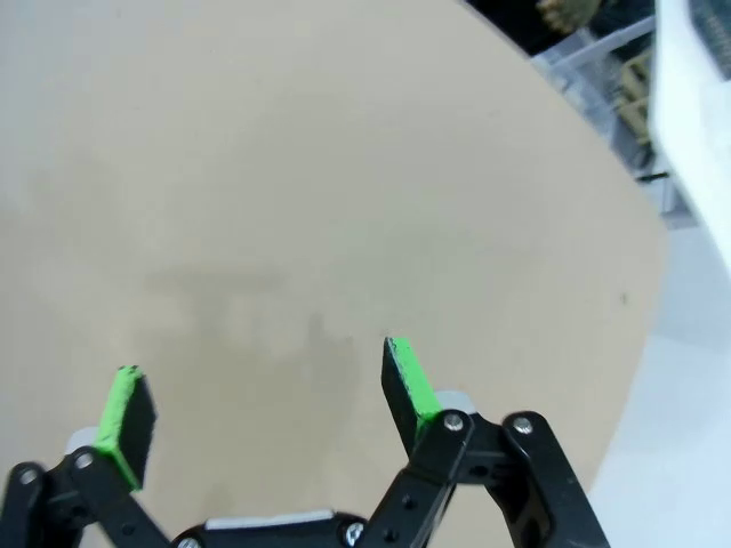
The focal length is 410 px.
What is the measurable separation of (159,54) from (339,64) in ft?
0.429

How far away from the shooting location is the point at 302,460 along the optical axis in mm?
242

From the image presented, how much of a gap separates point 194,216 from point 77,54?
0.169 meters

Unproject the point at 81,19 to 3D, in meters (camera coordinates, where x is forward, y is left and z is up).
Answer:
(0.219, 0.221, 0.204)

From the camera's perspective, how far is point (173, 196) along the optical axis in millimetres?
234

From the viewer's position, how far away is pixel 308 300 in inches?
9.91

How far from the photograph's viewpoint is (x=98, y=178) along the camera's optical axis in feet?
0.725

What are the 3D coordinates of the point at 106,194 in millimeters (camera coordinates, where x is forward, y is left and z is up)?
(222, 163, 55)

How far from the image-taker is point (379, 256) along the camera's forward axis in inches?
10.44

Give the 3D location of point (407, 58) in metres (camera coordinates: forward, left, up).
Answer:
(0.283, -0.031, 0.170)

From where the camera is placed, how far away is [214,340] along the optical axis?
0.235m

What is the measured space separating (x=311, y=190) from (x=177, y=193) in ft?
0.278

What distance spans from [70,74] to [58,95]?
0.018 meters

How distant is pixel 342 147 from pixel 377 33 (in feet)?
0.346

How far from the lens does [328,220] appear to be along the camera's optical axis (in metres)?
0.258

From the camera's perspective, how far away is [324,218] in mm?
258

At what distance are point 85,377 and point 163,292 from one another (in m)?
0.076

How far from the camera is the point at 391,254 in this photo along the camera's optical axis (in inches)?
10.53
